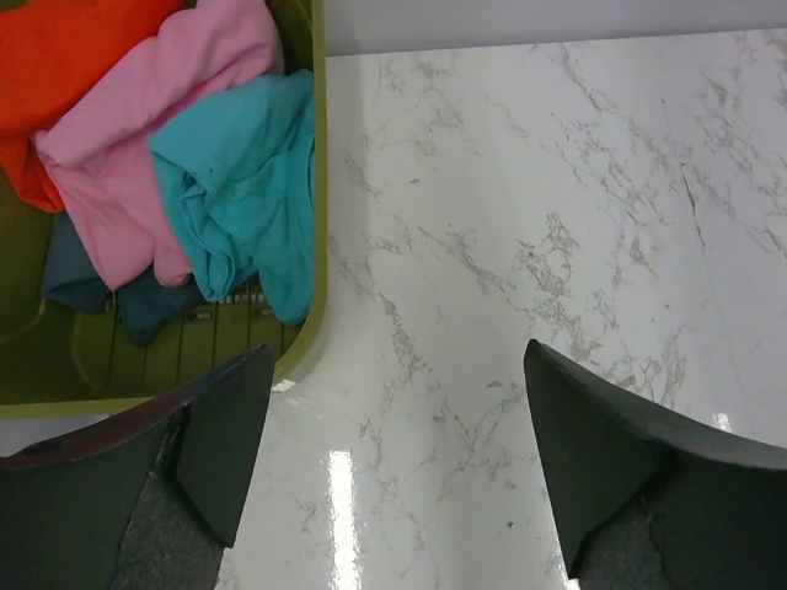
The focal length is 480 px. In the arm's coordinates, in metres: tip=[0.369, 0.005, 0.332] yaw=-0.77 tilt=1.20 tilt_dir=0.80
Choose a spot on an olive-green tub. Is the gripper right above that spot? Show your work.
Olive-green tub: at (319, 184)
Where the gripper would land: (405, 423)
Error right in the image ~ -0.056 m
Error up in the image ~ 0.148 m
Image right, in the arm's axes = (cos(yaw), sin(yaw)) = (cos(-0.77), sin(-0.77)) = (0.718, -0.696)
Image up, in the arm's axes = (-sin(yaw), cos(yaw)) = (0.696, 0.718)
Move = error right * image right + error up * image up = -0.056 * (0.718, -0.696) + 0.148 * (0.696, 0.718) = (0.063, 0.145) m
New position = tip + move = (0.369, 0.005) + (0.063, 0.145) = (0.432, 0.150) m
Length of the move = sqrt(0.063**2 + 0.145**2) = 0.158 m
Lined up (within 0.02 m)? 0.158 >= 0.02, so no
